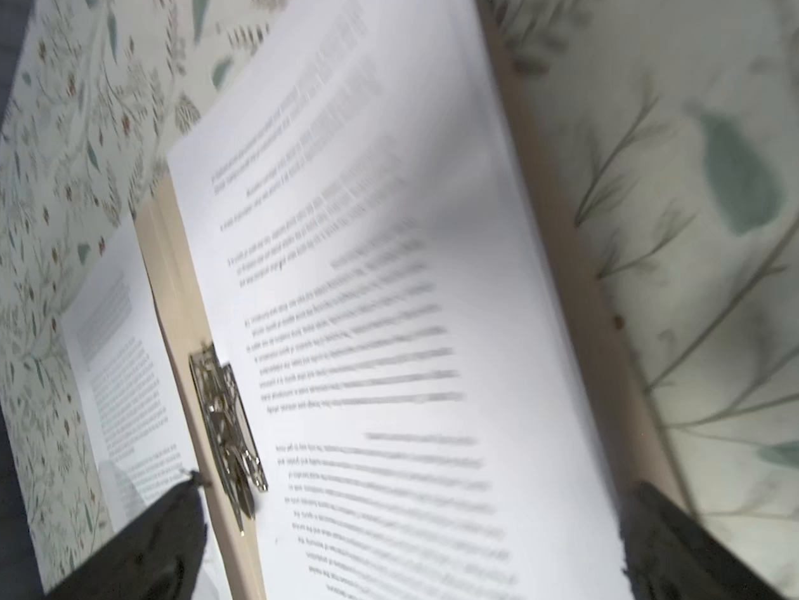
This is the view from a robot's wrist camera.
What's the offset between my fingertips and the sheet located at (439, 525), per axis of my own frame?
right 11 mm; down 72 mm; forward 44 mm

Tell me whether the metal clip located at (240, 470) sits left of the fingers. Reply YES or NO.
YES

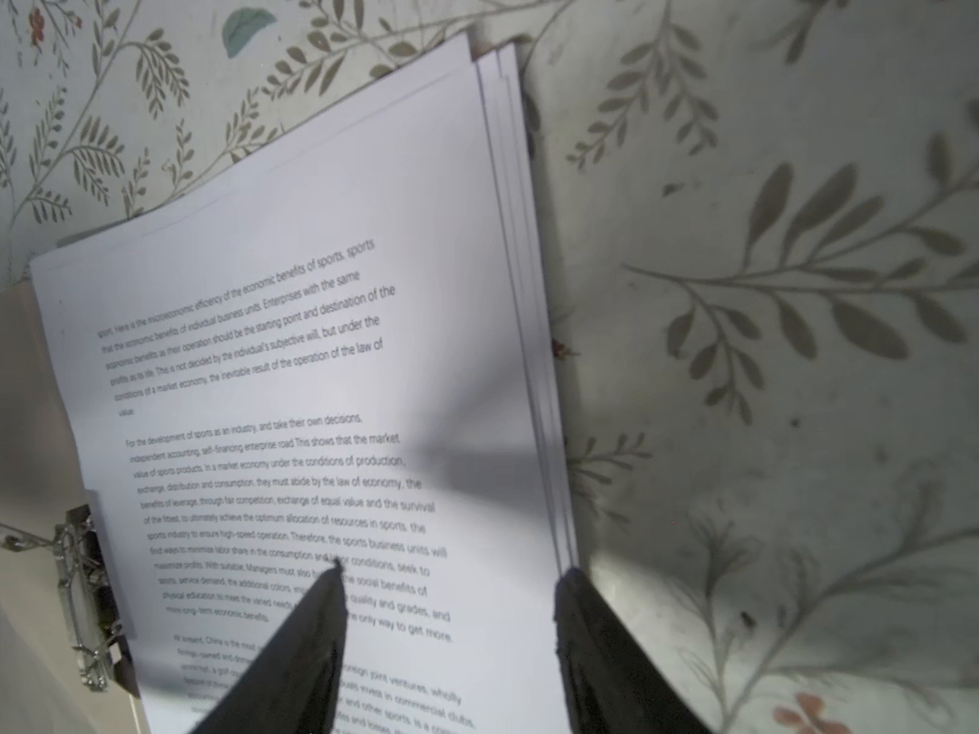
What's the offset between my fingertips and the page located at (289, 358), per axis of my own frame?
left 53 mm; up 26 mm; forward 61 mm

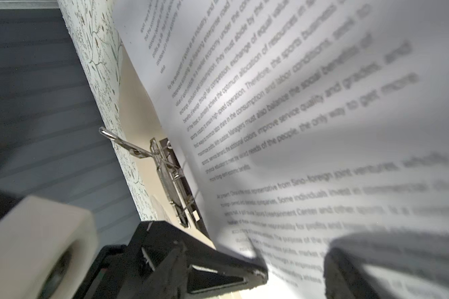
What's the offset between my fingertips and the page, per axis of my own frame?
right 31 mm; up 71 mm; forward 1 mm

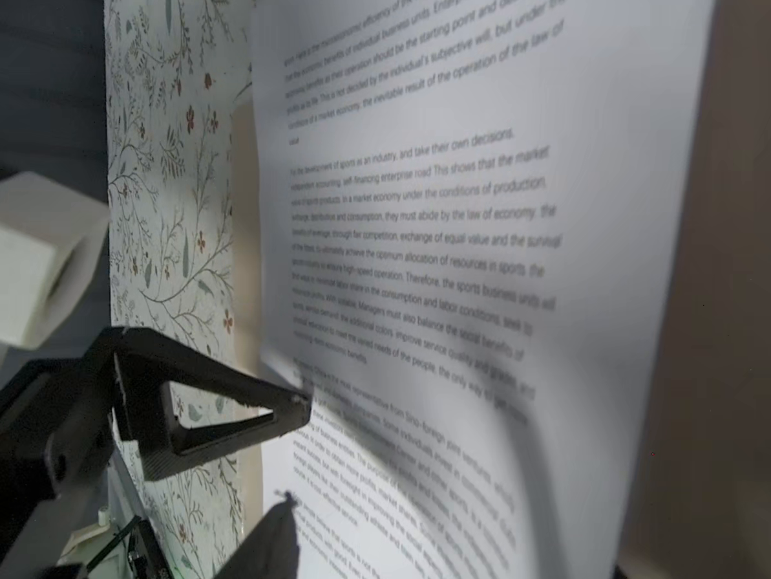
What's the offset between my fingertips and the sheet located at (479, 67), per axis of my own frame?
right 17 mm; up 83 mm; forward 63 mm

